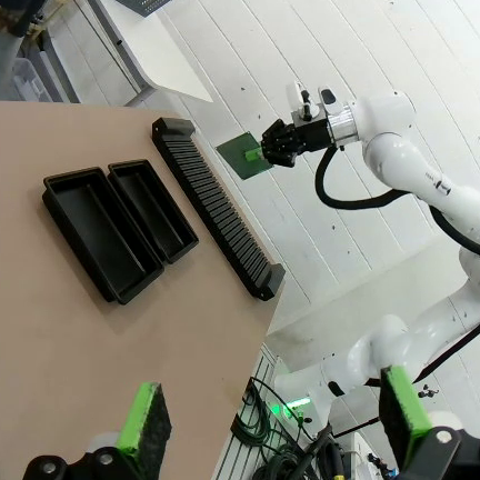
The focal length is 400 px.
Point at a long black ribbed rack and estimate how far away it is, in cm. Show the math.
Pixel: (261, 278)
Edge pixels: (162, 117), (275, 295)
Size in pixels = sqrt((275 - 162)^2 + (295 - 117)^2) = 211 px
Actual size: about 47.5 cm
Depth = focal length * actual size / size in pixels = 400 * 47.5 / 211 = 90.0 cm
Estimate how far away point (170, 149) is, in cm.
83.9
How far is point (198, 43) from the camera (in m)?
1.897
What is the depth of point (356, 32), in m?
1.763
